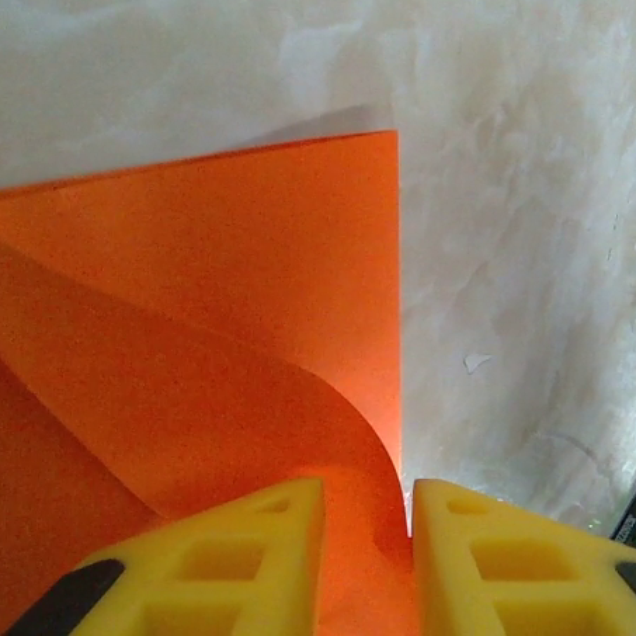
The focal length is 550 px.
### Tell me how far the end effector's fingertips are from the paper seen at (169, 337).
4.3 centimeters.

